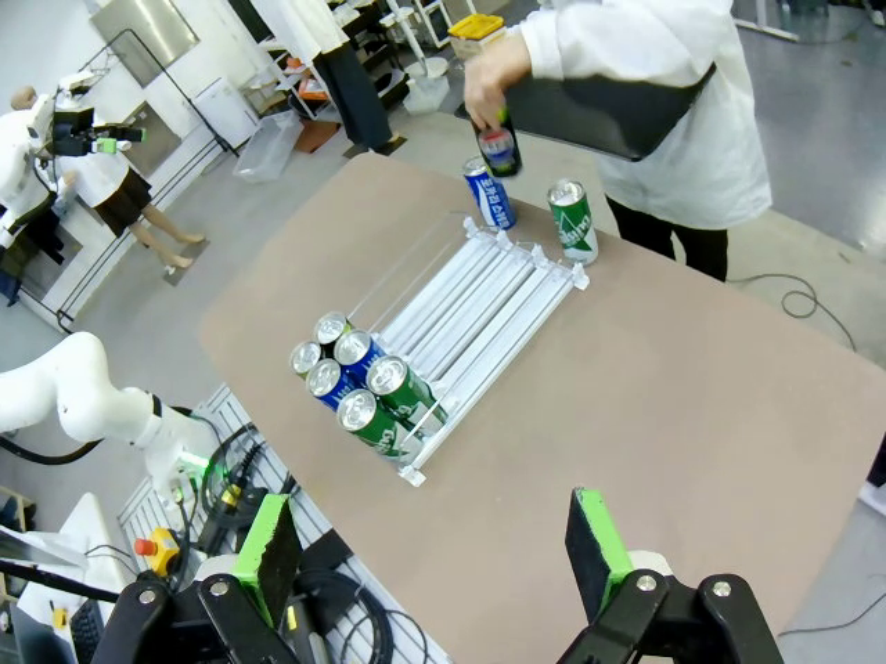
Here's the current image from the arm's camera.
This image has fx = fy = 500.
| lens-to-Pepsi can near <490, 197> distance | 745 mm. |
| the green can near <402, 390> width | 54 mm. |
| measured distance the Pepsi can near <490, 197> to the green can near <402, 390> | 333 mm. |
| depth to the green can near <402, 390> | 625 mm. |
